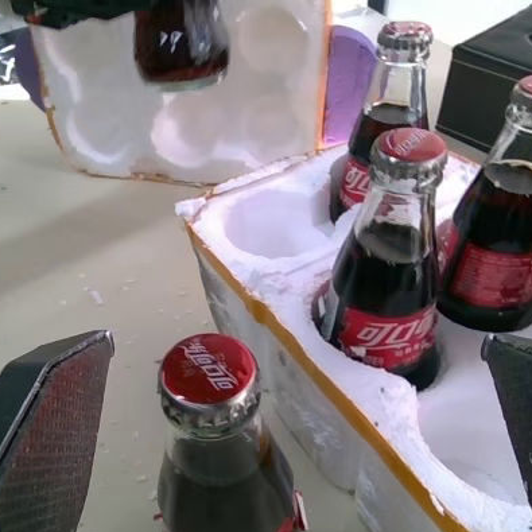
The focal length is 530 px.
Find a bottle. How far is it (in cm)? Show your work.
Position in the image: (494, 241)
Edge pixels: (481, 328), (530, 76)
Size in pixels = √((530 - 481)² + (328 - 76)²) = 257 px
Physical size ≈ 11.8 cm
Distance from the camera = focal length · physical size / size in pixels = 530 · 11.8 / 257 = 24.3 cm
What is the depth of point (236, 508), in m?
0.172
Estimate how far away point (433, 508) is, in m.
0.185
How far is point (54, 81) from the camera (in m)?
0.459
